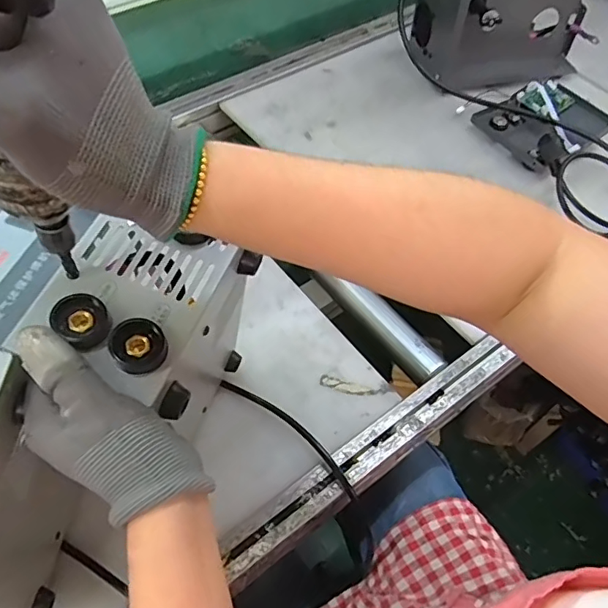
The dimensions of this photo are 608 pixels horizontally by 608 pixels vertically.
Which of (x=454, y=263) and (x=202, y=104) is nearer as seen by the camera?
(x=454, y=263)

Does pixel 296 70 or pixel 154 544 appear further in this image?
pixel 296 70

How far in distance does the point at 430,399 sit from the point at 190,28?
831 millimetres

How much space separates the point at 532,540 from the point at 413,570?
81.4cm

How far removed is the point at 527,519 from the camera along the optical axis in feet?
4.033

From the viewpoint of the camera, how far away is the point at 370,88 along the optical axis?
2.981 ft

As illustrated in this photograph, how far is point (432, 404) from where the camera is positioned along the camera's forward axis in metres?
0.589

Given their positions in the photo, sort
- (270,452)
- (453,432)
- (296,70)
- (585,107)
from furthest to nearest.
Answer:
(453,432), (296,70), (585,107), (270,452)

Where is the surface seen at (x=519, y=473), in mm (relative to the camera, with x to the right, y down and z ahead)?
(545, 430, 1256)

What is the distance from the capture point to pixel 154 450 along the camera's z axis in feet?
0.891

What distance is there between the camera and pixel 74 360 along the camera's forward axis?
0.283 meters

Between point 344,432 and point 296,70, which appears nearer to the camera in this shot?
point 344,432

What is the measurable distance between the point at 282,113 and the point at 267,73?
10.7 centimetres

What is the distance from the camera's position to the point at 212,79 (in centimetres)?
93.6

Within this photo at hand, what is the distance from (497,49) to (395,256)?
0.875 m

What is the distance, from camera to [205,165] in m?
0.226

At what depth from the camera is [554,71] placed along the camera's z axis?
97.5cm

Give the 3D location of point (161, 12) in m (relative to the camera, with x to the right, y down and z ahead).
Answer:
(-0.262, -0.536, 0.999)

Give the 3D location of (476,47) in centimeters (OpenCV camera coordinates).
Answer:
(31.0, -45.7, 94.1)

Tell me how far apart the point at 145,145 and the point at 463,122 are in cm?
76.8

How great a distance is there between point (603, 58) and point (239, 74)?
0.664 m

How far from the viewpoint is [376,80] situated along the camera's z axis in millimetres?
900

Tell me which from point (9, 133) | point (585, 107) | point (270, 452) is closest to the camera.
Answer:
point (9, 133)
